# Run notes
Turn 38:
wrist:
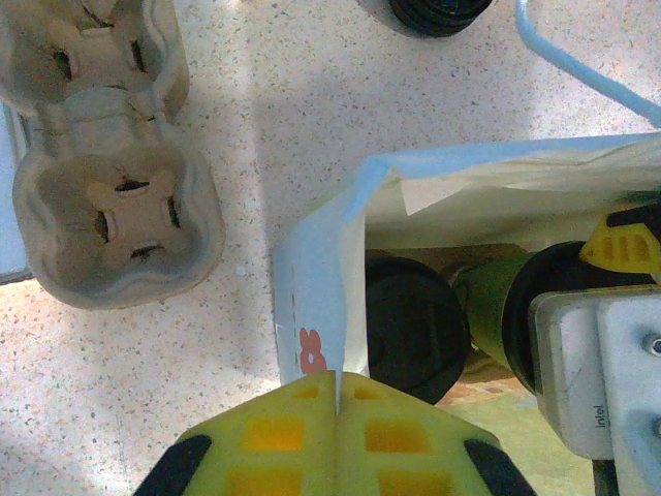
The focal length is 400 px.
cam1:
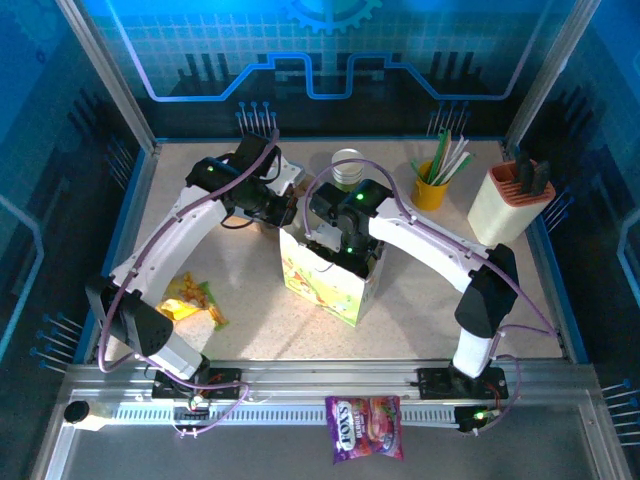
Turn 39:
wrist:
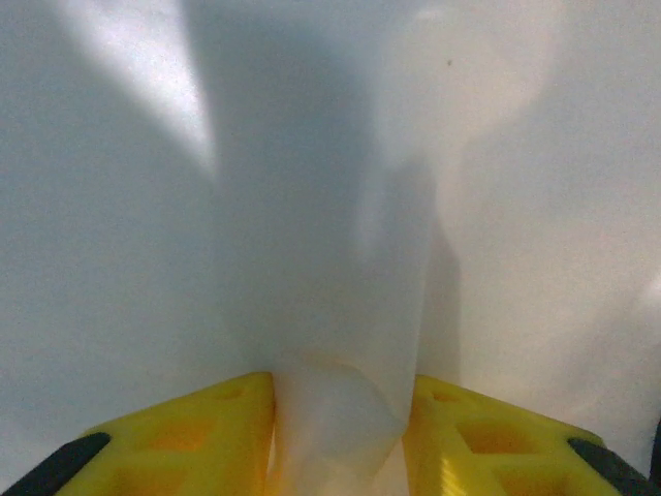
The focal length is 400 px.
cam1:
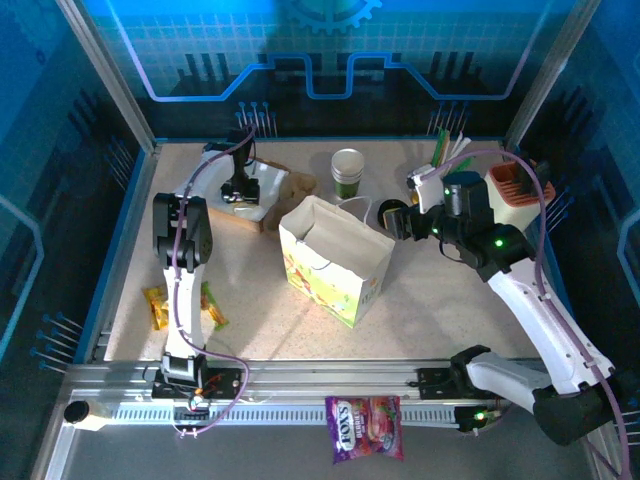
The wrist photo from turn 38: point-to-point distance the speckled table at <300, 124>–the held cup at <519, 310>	222 millimeters.
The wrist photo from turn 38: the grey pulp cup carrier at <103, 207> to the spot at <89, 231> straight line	21 millimeters.
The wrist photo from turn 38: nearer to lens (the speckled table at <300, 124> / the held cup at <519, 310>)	The held cup.
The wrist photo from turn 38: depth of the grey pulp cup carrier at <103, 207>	263 millimeters.
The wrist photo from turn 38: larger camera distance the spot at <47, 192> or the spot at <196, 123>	The spot at <196, 123>.
